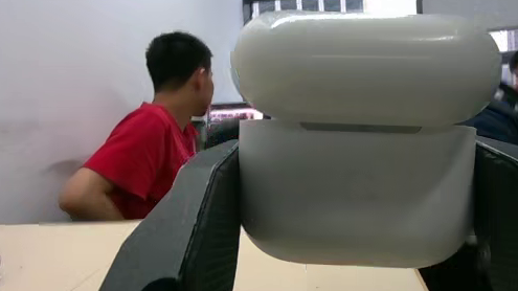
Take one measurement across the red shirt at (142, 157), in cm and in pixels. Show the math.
True size ≈ 23.1 cm
Edge pixels: (110, 196), (174, 120)
Size in the image = √((174 - 110)² + (196 - 120)²) = 99 px
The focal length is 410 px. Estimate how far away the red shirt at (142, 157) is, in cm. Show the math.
Distance = focal length · true size / size in the image = 410 · 23.1 / 99 = 95.7 cm
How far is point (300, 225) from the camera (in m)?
0.09
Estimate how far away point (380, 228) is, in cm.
8.6
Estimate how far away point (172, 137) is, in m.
1.01
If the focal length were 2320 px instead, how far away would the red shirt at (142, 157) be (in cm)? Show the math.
Distance = focal length · true size / size in the image = 2320 · 23.1 / 99 = 541.3 cm
